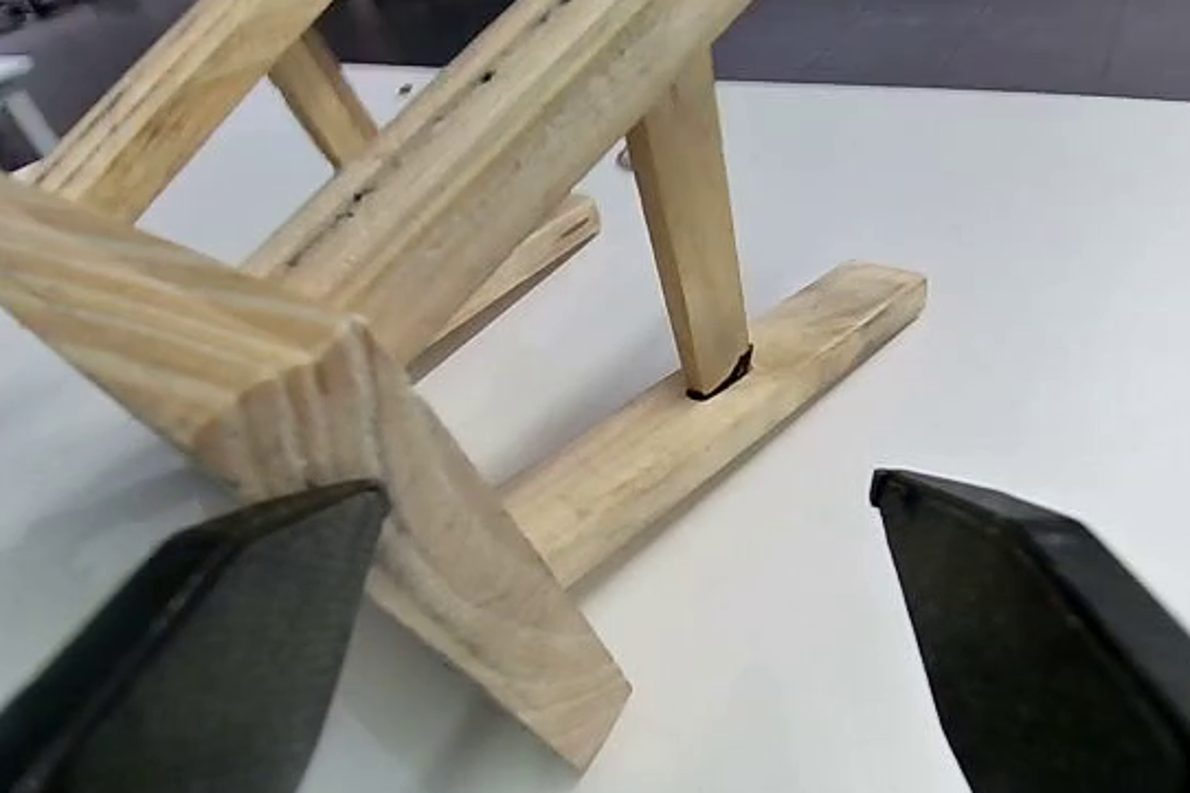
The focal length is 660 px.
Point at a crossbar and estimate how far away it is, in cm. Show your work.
Position in the image: (694, 233)
Opposite edges: (649, 231), (732, 219)
Size in the image = √((732 - 649)² + (231 - 219)²) = 84 px
Physical size ≈ 2.4 cm
Distance = focal length × physical size / size in the image = 660 × 2.4 / 84 = 18.9 cm
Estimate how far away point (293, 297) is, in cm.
10.1
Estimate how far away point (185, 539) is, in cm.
6.8
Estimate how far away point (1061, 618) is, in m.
0.061
